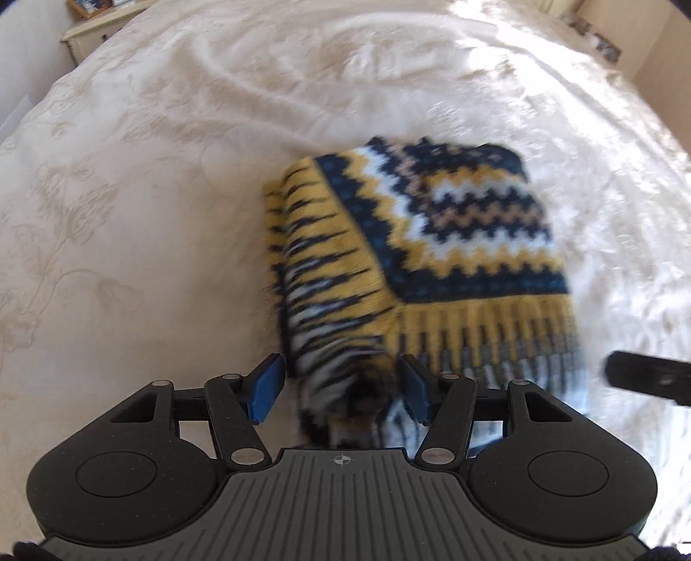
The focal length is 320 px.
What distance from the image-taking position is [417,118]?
0.28m

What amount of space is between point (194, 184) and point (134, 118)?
149 mm

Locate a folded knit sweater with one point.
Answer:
(436, 241)

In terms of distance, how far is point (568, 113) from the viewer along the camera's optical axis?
1.261ft

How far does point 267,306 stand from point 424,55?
1.405 feet

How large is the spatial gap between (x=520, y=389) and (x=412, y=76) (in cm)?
38.2

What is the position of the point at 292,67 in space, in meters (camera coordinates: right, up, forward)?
(-0.067, 0.259, 0.314)

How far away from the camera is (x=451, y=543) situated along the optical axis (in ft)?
0.13

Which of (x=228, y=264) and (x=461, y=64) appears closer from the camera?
(x=228, y=264)

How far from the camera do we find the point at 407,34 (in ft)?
1.35

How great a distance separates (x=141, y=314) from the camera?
0.17 meters

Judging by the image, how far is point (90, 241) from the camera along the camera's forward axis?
0.17 m

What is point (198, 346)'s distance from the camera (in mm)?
172

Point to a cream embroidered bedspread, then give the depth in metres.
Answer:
(151,194), 0.204 metres

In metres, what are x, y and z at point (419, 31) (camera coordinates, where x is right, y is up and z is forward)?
(0.125, 0.456, 0.433)

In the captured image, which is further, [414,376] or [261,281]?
[261,281]

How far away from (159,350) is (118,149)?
0.20 m

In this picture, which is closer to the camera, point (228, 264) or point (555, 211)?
point (228, 264)

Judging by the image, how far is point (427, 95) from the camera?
30.7 cm
